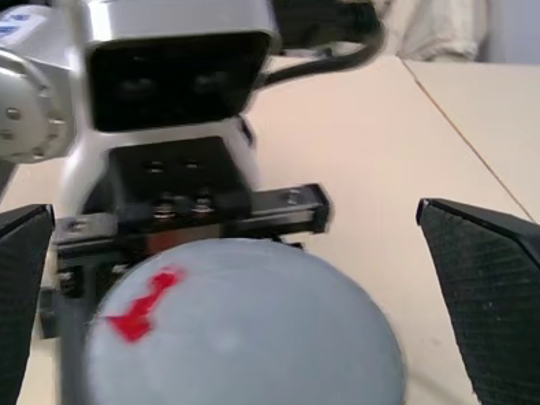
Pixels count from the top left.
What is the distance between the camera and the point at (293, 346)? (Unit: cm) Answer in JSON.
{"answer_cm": 7.9}
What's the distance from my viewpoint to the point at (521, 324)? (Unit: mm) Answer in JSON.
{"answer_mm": 78}
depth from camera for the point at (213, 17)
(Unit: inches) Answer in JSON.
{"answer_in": 4.5}
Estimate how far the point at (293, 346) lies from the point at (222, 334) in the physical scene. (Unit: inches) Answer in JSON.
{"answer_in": 0.4}
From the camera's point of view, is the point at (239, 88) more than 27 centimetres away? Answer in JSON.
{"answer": false}
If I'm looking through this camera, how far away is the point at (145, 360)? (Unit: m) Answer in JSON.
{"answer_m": 0.074}
